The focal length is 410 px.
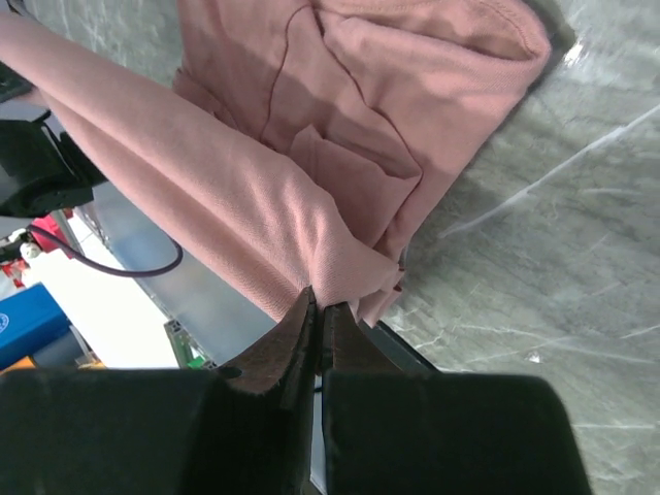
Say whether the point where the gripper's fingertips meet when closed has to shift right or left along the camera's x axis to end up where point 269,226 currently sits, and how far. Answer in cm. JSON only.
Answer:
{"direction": "left", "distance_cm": 2.1}

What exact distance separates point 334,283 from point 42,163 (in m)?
0.372

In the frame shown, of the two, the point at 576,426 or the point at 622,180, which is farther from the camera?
the point at 576,426

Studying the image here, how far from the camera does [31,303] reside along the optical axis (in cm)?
223.9

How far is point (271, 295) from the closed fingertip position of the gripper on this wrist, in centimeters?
3.0

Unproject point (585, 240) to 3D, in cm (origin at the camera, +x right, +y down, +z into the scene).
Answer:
(10.2, -0.2, 16.6)

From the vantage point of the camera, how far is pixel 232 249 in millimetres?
176

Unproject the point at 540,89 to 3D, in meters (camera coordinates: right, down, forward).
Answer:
(0.075, -0.058, 0.149)

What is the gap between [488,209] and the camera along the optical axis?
190 millimetres

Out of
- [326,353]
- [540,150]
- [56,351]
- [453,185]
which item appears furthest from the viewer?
[56,351]

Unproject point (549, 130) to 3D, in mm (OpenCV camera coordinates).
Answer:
(81, -44, 154)

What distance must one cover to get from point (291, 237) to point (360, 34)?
3.86 inches

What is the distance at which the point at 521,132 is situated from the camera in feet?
0.530

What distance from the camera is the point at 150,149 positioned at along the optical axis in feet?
0.559

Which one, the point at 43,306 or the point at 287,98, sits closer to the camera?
the point at 287,98

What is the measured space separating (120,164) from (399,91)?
13.4 cm

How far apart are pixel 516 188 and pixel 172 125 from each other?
0.151 m

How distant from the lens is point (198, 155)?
16.8 centimetres

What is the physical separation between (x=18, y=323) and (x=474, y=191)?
2.686 m

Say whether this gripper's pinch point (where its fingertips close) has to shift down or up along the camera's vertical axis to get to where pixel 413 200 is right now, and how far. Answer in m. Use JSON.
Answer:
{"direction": "up", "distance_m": 0.041}

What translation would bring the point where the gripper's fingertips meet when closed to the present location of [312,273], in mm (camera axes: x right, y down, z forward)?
(-4, -9, -6)

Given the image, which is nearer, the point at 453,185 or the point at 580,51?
the point at 580,51

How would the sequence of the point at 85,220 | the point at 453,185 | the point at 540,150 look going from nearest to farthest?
1. the point at 540,150
2. the point at 453,185
3. the point at 85,220

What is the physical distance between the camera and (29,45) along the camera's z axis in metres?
0.181

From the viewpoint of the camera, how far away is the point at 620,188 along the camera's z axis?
0.147 m

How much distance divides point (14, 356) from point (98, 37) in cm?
241.5

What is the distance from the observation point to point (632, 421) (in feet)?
0.634
